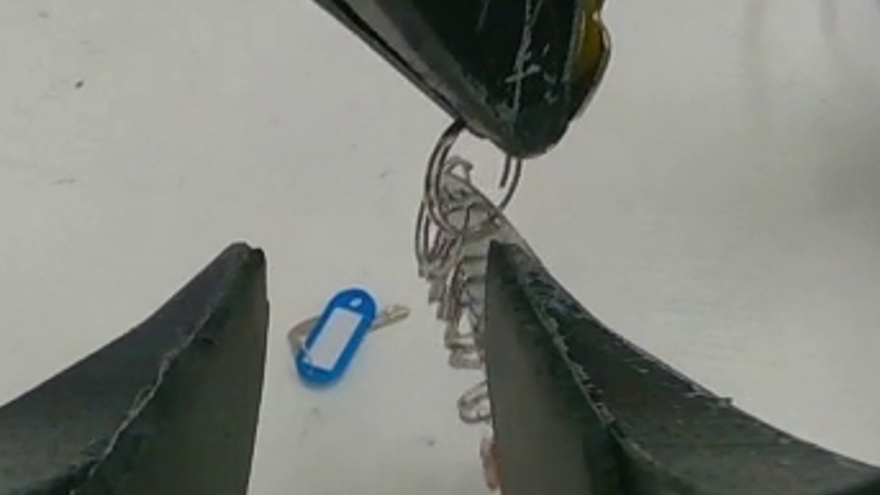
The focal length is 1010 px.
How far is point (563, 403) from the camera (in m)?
0.088
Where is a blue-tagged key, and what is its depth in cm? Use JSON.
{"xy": [339, 332], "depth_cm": 43.3}
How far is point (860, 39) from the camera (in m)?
0.482
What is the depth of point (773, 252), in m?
0.417
